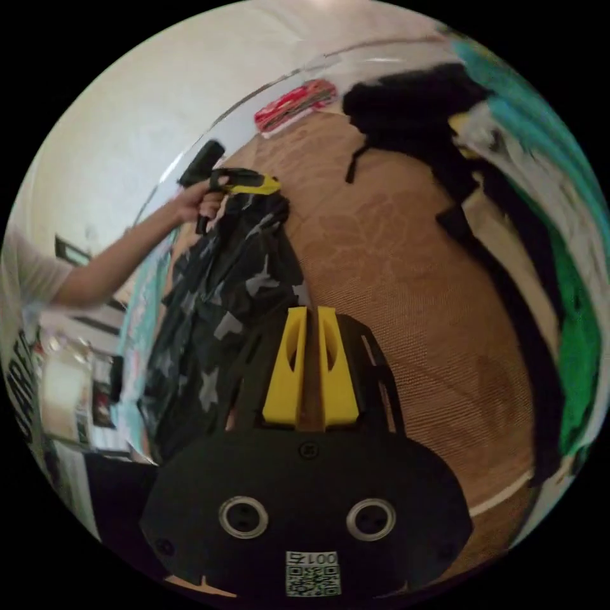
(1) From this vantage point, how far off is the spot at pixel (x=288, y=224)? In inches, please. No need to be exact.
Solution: 14
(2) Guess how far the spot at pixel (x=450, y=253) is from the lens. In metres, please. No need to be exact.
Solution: 0.18
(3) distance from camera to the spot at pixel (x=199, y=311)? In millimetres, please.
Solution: 417
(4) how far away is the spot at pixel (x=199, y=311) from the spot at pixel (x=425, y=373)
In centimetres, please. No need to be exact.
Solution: 49
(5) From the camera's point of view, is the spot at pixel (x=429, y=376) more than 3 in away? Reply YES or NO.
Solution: YES
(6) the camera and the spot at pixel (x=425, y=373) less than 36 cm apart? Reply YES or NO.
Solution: YES
